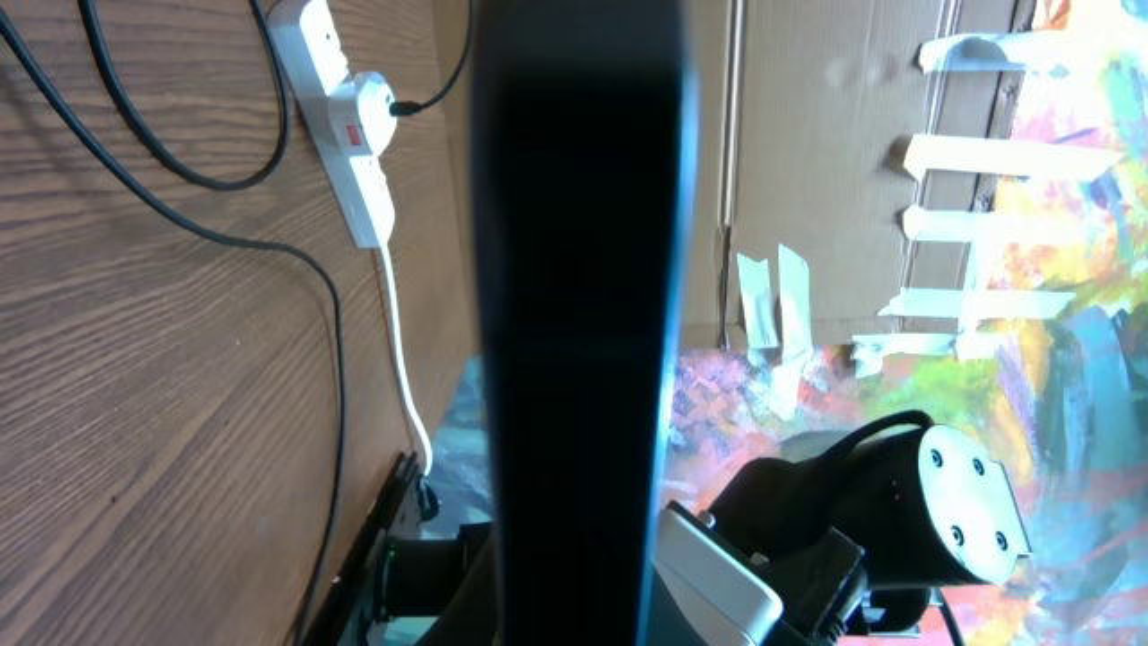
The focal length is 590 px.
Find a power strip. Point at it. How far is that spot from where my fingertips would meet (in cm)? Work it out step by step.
Where the fingertips would meet: pixel (569, 530), depth ≈ 9.5 cm
Power strip: pixel (345, 101), depth ≈ 43.0 cm
Forward = object depth - fingertip depth = 43.0 - 9.5 = 33.5 cm
Right of the fingertips ≈ -16.9 cm
Down from the fingertips ≈ -19.9 cm
Total distance = √(forward² + right² + down²) = √(33.5² + (-16.9)² + (-19.9)²) = 42.5 cm
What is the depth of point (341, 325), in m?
0.498
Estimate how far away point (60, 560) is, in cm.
23.3
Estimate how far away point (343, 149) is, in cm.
44.6
